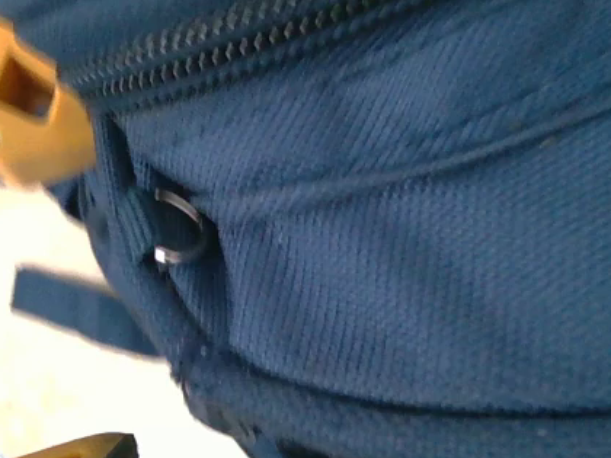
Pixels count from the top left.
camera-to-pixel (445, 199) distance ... 2.4 inches
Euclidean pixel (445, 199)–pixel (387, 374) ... 0.8 inches
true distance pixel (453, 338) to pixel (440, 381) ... 0.2 inches
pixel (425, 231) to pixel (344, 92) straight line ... 0.7 inches
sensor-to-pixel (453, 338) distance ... 2.4 inches
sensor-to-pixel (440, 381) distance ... 2.3 inches
